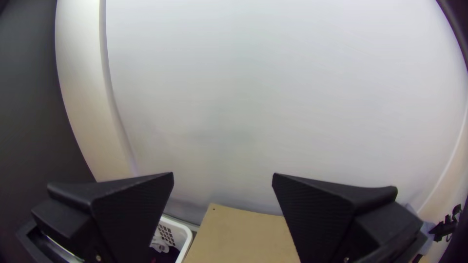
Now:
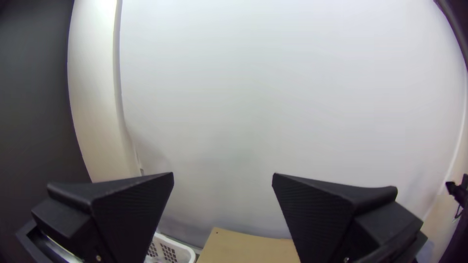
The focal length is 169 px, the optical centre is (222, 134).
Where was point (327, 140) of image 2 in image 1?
[329, 112]
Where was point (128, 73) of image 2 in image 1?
[116, 48]
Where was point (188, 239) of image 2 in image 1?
[184, 216]
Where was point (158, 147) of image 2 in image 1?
[150, 122]
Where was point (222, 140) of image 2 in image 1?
[216, 111]
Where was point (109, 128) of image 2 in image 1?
[99, 107]
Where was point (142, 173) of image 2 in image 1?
[136, 153]
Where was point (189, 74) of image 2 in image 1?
[179, 42]
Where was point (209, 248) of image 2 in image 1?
[206, 227]
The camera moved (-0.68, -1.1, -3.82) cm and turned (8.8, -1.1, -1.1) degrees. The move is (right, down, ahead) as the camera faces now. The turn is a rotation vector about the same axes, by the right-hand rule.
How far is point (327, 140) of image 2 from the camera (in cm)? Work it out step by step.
Same point in image 1: (329, 112)
Lens distortion: too large to triangulate
Depth by eye ≈ 45.7 cm
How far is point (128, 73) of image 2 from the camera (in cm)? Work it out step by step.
Same point in image 1: (116, 48)
Lens distortion: too large to triangulate
Depth by eye ≈ 57.1 cm
